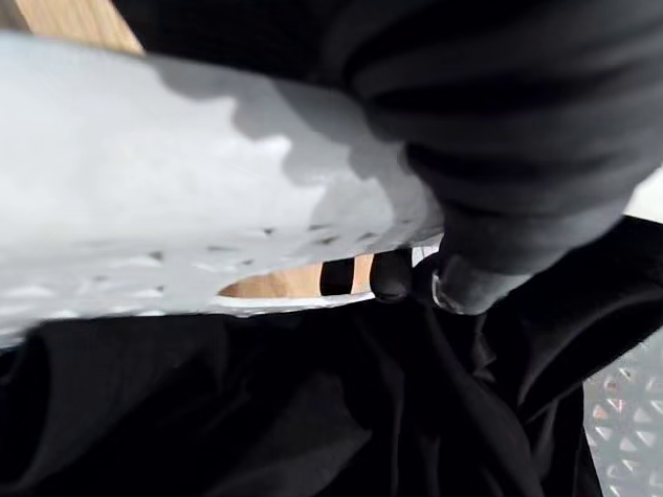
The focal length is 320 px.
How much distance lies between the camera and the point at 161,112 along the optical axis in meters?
0.043

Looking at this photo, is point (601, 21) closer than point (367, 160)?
Yes

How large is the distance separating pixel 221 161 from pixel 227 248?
2.2 cm

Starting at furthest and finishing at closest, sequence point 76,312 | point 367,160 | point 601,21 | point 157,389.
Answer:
point 157,389
point 76,312
point 367,160
point 601,21

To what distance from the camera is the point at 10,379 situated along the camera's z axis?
8.8 centimetres

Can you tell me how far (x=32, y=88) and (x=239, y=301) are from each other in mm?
94

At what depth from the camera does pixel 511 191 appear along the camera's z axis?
50mm

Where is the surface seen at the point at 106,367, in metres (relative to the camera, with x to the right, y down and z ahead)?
(-0.068, 0.036, 0.095)

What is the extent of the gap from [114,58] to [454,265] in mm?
75

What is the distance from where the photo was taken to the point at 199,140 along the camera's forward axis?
0.151ft

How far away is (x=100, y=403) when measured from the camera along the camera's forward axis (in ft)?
0.307

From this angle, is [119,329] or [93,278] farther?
[119,329]

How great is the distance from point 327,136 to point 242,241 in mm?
26

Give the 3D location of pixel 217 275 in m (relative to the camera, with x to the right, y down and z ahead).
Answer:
(-0.030, 0.007, 0.082)

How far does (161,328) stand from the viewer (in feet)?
0.365

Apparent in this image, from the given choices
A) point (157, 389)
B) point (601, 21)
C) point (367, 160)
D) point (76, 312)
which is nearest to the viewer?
point (601, 21)

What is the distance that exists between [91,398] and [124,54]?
9.5 centimetres

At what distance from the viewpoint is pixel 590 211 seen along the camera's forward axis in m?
0.053

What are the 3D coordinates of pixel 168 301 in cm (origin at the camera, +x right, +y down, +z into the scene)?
(-4.8, 1.6, 9.4)

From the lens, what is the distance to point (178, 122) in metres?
0.044

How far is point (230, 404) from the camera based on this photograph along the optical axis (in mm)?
123

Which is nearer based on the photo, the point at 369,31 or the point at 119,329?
the point at 369,31
